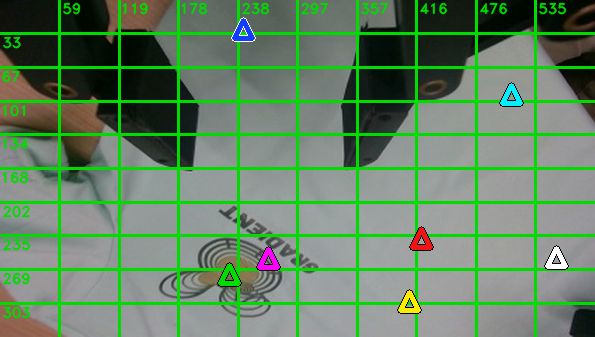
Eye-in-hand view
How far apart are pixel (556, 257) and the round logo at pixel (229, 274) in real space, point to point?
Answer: Roughly 19.3 cm.
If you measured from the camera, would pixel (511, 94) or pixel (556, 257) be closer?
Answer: Pixel (511, 94) is in front.
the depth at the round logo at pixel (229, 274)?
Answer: Its depth is about 18.9 cm.
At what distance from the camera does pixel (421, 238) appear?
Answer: 17.0 cm.
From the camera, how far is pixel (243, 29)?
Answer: Around 12.5 cm.
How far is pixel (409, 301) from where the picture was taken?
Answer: It's roughly 19.7 cm from the lens.
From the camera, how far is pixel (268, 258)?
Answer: Maybe 18.1 cm.
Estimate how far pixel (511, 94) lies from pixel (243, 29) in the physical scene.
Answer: Straight line: 11.7 cm.
